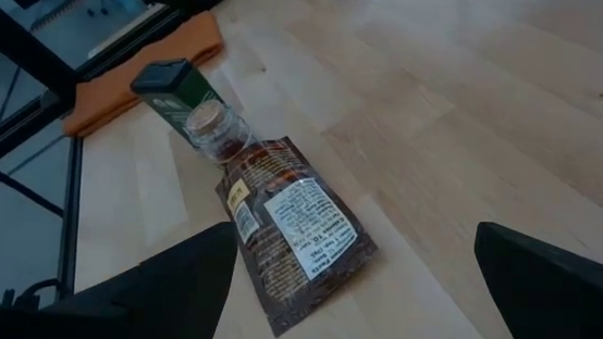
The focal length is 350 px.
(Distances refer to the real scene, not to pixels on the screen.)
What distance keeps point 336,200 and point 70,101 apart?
50.0cm

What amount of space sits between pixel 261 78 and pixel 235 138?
127mm

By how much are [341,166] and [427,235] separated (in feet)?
0.269

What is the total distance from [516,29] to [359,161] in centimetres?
15.7

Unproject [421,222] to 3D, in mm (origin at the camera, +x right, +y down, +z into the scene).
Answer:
(71, 31, 204)

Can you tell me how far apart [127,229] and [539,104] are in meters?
0.337

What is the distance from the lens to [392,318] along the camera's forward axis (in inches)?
7.11

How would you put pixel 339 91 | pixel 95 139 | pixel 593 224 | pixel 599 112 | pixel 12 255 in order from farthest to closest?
pixel 95 139, pixel 12 255, pixel 339 91, pixel 599 112, pixel 593 224

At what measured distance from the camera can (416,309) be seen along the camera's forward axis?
0.178 meters

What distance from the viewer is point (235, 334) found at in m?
0.215

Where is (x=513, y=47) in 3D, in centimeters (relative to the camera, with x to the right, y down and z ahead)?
(15.5, -9.0, 25.0)

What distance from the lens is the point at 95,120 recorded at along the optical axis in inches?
18.41

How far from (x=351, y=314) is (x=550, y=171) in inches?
5.37

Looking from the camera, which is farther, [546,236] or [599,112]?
[599,112]

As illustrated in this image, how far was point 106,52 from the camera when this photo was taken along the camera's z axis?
573mm

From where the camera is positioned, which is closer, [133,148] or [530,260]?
[530,260]

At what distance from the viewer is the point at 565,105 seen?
0.206 meters

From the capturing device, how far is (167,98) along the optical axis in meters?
0.281

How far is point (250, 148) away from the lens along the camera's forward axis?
0.268 m

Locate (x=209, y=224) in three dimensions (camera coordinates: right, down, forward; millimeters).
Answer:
(-72, 43, 280)

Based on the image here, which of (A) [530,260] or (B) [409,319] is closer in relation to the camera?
(A) [530,260]

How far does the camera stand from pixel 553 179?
0.605 feet

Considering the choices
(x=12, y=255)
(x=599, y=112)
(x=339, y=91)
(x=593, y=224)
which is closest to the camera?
(x=593, y=224)
